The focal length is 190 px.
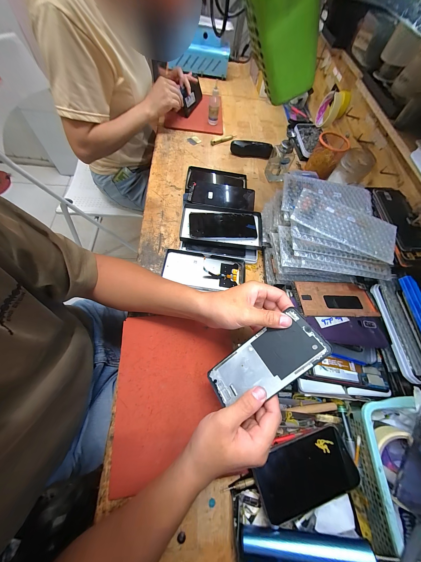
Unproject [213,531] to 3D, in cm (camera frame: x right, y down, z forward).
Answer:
(0.5, 34.5, 26.8)

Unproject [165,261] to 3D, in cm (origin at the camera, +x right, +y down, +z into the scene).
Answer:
(-9.9, -4.3, 42.6)

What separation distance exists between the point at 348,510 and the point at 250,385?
23.3 centimetres

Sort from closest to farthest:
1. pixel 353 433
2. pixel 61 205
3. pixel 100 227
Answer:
1. pixel 353 433
2. pixel 61 205
3. pixel 100 227

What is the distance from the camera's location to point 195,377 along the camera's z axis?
0.342 meters

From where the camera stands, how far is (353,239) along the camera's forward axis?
318mm

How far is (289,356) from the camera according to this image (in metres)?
0.260

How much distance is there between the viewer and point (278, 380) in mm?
255

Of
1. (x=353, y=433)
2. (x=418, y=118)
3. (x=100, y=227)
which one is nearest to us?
(x=353, y=433)

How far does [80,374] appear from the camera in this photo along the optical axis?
1.091ft

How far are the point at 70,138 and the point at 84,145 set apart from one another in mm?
32

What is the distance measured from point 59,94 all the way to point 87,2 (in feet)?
0.562

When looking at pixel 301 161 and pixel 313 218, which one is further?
pixel 301 161

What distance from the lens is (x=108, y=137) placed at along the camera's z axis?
529 mm

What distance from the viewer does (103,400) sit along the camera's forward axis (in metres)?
0.408

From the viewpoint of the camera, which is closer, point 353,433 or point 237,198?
point 353,433

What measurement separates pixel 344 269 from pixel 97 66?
69.8 centimetres

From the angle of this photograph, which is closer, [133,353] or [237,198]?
[133,353]

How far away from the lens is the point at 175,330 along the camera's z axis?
37.1cm

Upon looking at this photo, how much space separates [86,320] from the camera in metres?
0.490

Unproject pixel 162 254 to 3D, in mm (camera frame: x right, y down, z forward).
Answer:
(-110, -61, 441)

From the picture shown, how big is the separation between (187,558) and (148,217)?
57.7cm

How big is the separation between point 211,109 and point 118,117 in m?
0.289
